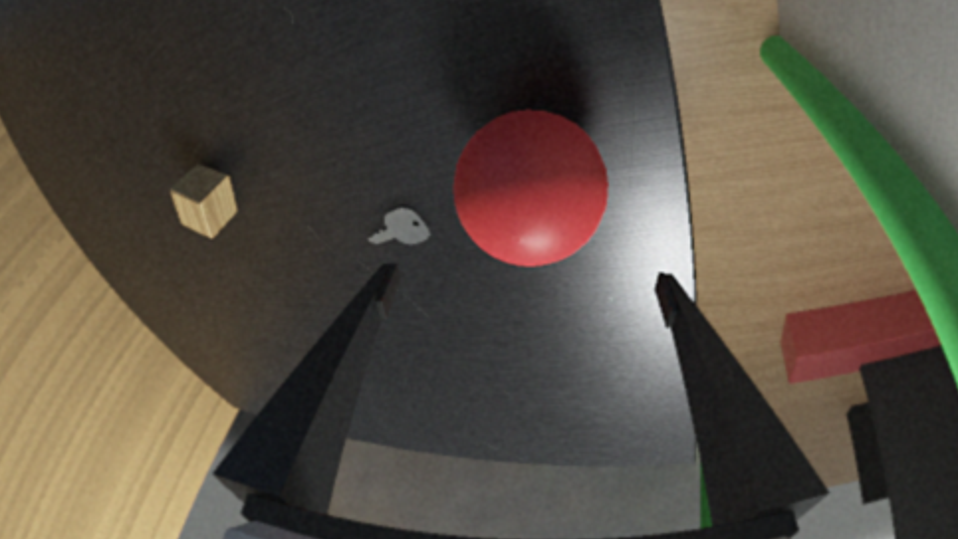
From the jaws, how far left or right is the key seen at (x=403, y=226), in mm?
66 mm to the left.
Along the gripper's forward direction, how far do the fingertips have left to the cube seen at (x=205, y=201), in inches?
Something like 2.6 in.
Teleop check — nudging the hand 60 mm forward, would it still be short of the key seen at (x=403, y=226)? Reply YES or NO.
YES
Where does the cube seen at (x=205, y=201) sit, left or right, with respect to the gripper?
Left, I think.
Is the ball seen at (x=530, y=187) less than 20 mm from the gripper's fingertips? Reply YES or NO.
NO
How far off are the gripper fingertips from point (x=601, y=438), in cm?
Around 28.8 cm, I'd say.
